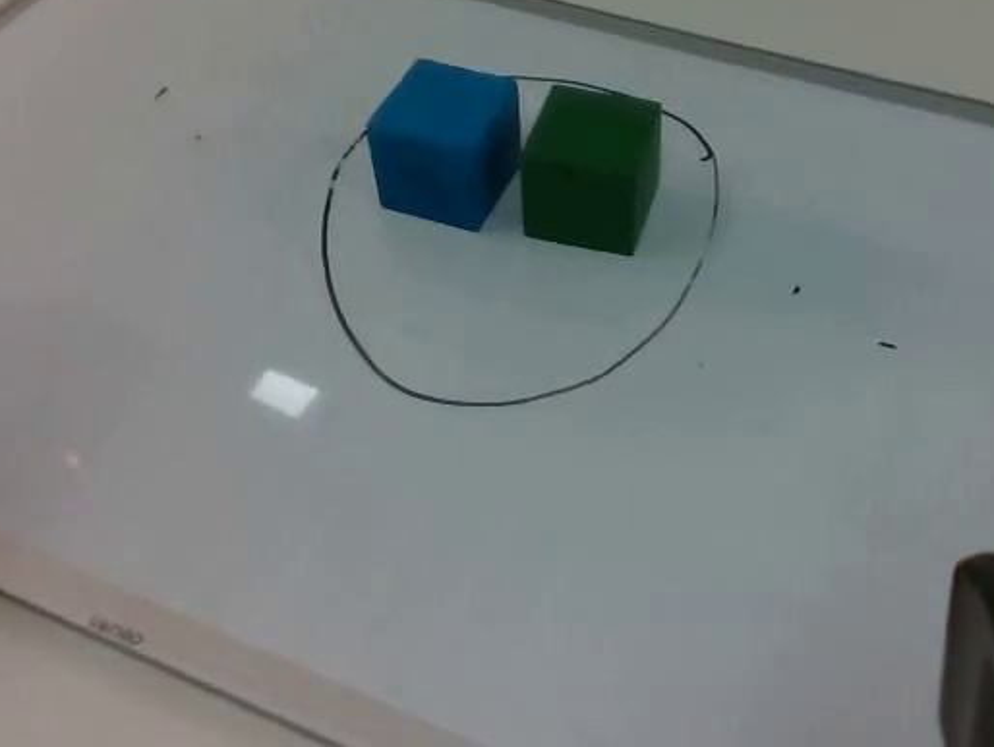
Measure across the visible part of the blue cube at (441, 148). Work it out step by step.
Actual size: about 6.6 cm
Edges: (426, 218), (459, 69)
Size in the image = sqrt((459 - 426)^2 + (218 - 69)^2) = 153 px
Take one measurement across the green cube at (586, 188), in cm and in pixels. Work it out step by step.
Actual size: about 6.5 cm
Edges: (575, 243), (605, 94)
Size in the image = sqrt((605 - 575)^2 + (243 - 94)^2) = 152 px
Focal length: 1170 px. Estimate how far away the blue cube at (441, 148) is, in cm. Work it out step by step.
Distance = focal length * actual size / size in the image = 1170 * 6.6 / 153 = 50.5 cm
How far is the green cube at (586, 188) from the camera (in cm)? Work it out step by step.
Distance = focal length * actual size / size in the image = 1170 * 6.5 / 152 = 50.0 cm
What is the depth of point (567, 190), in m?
0.485
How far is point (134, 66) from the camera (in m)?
0.606
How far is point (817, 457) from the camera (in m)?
0.441
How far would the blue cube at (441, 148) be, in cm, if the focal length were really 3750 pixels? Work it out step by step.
Distance = focal length * actual size / size in the image = 3750 * 6.6 / 153 = 161.8 cm
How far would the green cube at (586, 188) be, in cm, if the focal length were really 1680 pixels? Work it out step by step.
Distance = focal length * actual size / size in the image = 1680 * 6.5 / 152 = 71.8 cm
